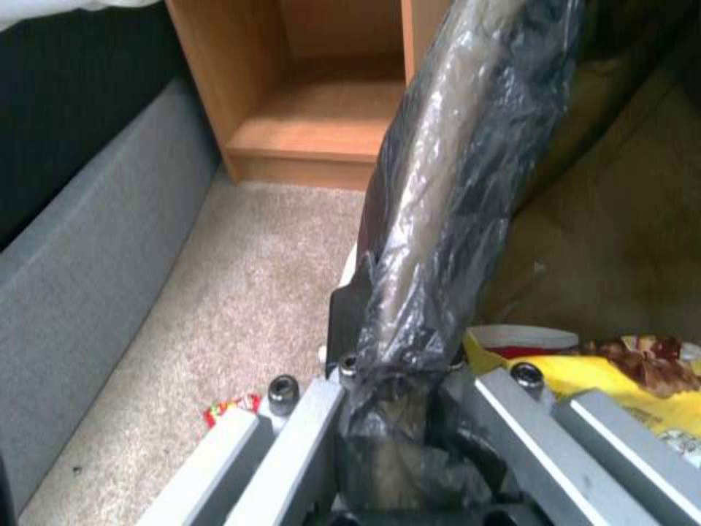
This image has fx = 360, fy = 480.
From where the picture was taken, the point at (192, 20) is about 632 mm away.
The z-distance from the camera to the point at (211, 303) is 622 mm.
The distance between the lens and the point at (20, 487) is 466 mm.
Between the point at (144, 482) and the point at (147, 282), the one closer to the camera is the point at (144, 482).
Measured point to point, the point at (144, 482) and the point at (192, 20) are 564 mm apart.
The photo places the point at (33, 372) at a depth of 463 mm.
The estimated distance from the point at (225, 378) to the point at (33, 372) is 240 mm.
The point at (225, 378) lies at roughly 535 mm from the camera.
